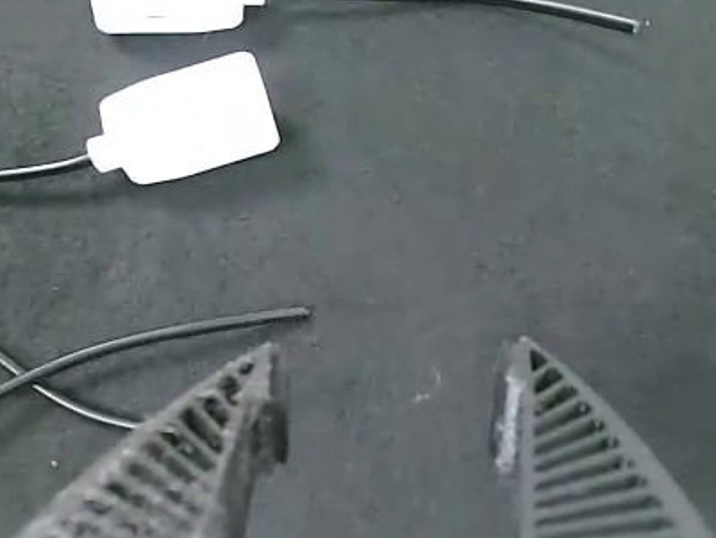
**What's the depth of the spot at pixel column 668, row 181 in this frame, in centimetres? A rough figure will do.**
25 cm

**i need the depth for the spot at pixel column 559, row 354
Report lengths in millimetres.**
234 mm

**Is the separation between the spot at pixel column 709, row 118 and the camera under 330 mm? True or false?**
true

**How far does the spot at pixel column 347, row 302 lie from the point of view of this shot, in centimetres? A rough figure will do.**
24 cm

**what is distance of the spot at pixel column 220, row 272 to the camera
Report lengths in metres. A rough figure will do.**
0.24 m

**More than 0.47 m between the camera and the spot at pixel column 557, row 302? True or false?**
false

